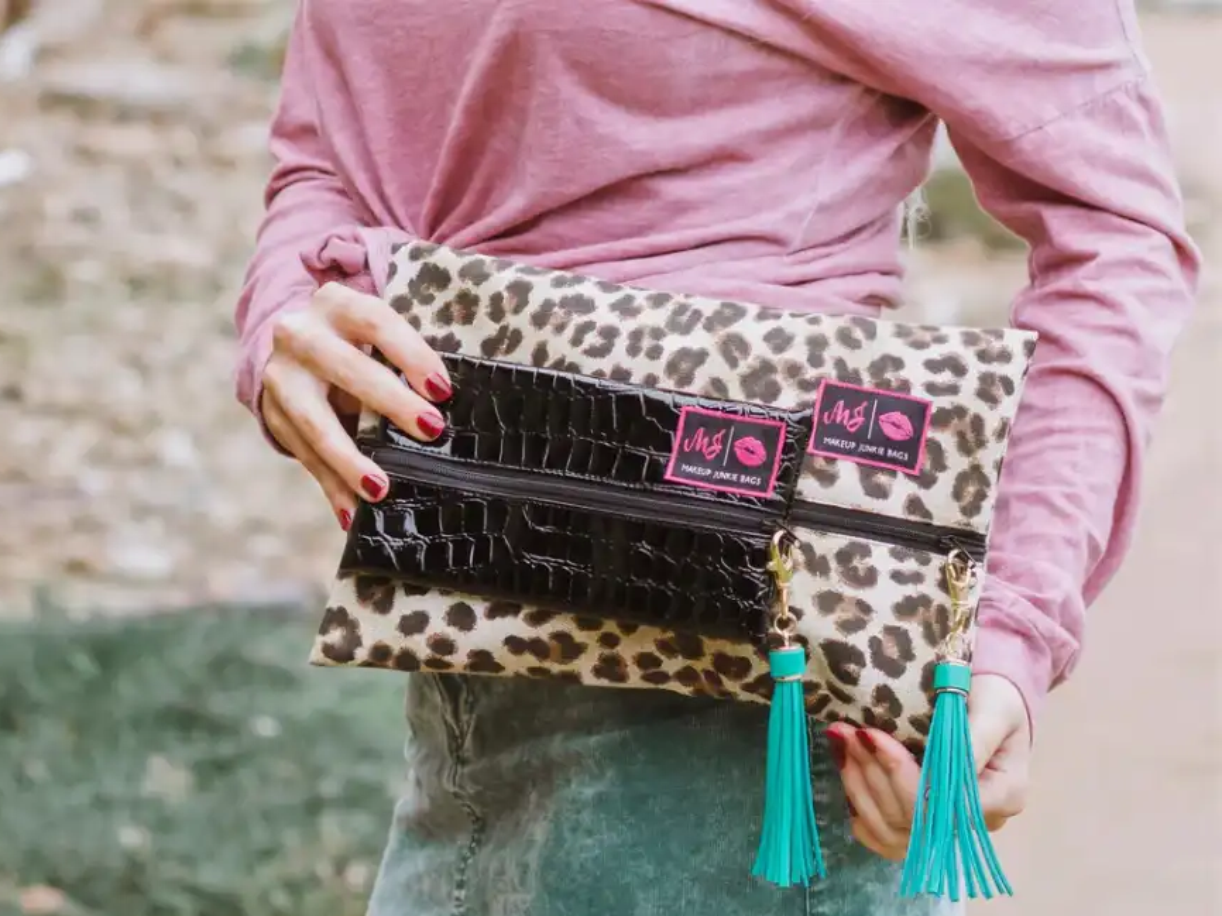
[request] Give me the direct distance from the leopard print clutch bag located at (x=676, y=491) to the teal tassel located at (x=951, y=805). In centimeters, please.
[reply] 17 centimeters
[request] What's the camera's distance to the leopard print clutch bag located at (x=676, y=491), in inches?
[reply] 44 inches
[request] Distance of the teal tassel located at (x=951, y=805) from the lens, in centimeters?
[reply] 108 centimeters
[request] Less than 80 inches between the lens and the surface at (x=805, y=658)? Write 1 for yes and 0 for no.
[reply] 1
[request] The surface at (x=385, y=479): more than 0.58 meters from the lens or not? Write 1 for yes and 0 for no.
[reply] 1
